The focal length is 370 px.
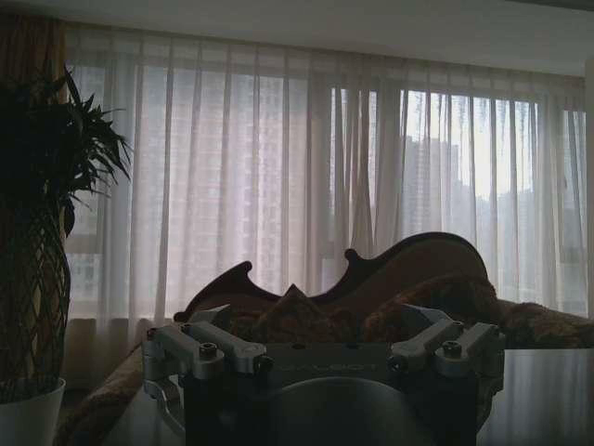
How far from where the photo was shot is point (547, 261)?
277.6 centimetres

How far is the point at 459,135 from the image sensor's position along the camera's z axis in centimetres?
271.7

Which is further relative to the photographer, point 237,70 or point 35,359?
point 237,70

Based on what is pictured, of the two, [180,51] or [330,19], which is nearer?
[330,19]

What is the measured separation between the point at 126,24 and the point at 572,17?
8.176 ft

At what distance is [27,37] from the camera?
2.148m

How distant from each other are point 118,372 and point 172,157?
1596mm

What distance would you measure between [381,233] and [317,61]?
1.294 m

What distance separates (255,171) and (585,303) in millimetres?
2678

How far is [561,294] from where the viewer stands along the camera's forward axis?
9.120ft

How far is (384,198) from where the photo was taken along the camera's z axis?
8.540ft

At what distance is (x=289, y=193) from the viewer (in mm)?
2497

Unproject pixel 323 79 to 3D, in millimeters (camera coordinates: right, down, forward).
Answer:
(185, -1032, 2565)

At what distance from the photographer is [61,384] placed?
1626 mm

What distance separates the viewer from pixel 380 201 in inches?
102.31

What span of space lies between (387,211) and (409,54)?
1064 millimetres

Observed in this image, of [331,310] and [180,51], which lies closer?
[331,310]

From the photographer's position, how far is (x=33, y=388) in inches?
62.25

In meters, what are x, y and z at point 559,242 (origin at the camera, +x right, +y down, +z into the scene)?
(2.033, 0.134, 2.794)

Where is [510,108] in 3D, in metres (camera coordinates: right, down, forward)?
(1.639, -0.904, 2.780)

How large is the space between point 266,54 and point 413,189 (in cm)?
140.4
